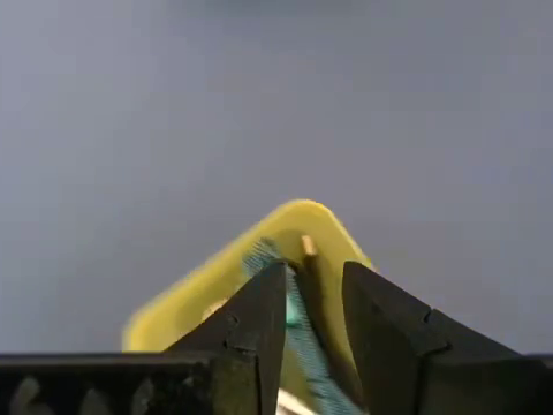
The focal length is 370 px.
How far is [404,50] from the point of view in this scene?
0.990 ft

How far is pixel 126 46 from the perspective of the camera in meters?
0.276

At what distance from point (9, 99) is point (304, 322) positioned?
252mm

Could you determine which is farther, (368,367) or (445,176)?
(445,176)

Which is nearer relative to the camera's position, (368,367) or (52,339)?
(368,367)

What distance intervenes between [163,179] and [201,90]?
7.2cm

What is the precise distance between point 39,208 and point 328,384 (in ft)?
0.726

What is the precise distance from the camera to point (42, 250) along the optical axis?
0.821 feet

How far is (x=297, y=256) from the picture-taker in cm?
22.0

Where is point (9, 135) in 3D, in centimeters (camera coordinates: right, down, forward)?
(-18.4, -5.0, 25.8)

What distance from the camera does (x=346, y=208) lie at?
0.912 feet

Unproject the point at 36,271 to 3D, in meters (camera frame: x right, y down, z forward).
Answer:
(-0.160, 0.043, 0.248)

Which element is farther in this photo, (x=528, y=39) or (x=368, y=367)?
(x=528, y=39)

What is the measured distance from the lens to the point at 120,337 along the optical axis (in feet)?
0.816

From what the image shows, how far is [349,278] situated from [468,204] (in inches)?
9.30

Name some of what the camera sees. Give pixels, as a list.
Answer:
- teal-green cable (300, 329)
- white cable (296, 404)

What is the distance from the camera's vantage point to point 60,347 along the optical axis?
243 mm

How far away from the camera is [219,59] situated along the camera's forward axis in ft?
0.928
